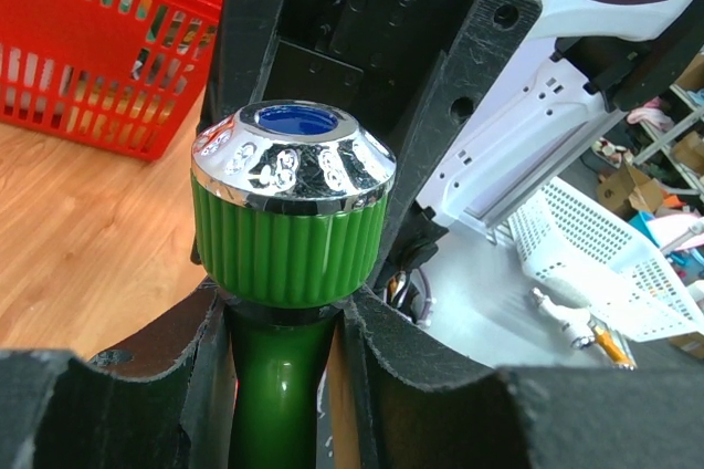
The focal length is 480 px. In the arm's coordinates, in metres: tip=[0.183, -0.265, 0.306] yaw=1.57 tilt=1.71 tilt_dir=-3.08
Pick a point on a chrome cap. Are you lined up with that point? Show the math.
Chrome cap: pixel (287, 159)
Going straight down, the gripper lands: below the image
Gap right in the image ≈ -0.026 m
Gap up in the image ≈ -0.033 m (measured parallel to the ground, though from here the point appears above the landing spot)
Image right, in the arm's axes = (cos(yaw), sin(yaw)) = (cos(1.57), sin(1.57)) = (0.001, 1.000)
Image up, in the arm's axes = (-sin(yaw), cos(yaw)) = (-1.000, 0.001)
Move = gap right × image right + gap up × image up = -0.026 × (0.001, 1.000) + (-0.033) × (-1.000, 0.001) = (0.033, -0.026) m
Target = tip + move = (0.183, -0.265) + (0.033, -0.026) = (0.216, -0.291) m
Length of the move = √(0.033² + (-0.026)²) = 0.042 m
Lined up (within 0.02 m)? 0.042 ≥ 0.02, so no
